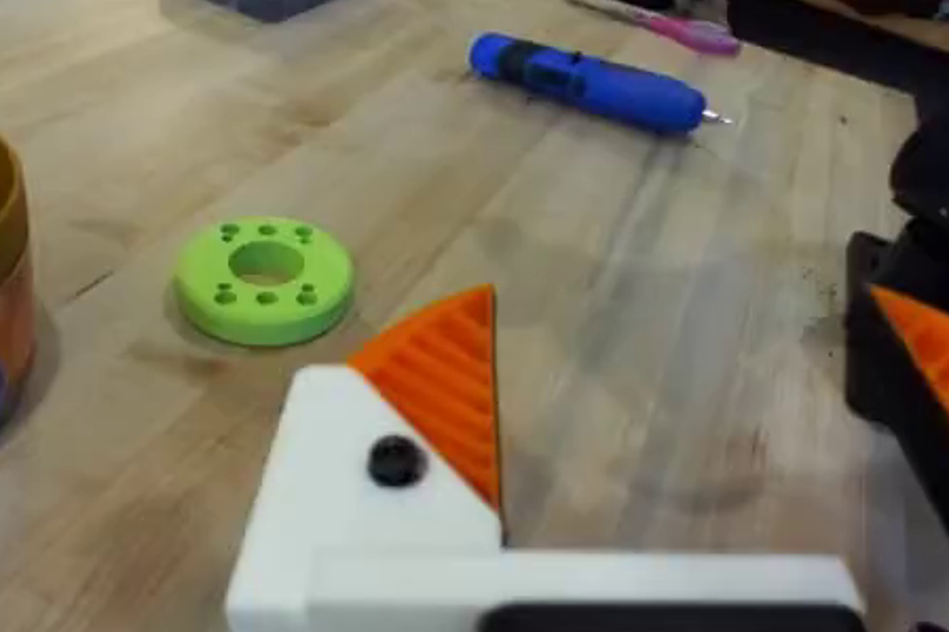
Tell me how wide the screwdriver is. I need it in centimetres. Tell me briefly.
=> I'd say 4.7 cm.
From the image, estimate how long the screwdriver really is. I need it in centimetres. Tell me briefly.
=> I make the screwdriver about 24.8 cm.
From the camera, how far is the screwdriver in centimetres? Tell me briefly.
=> I'd say 64.4 cm.
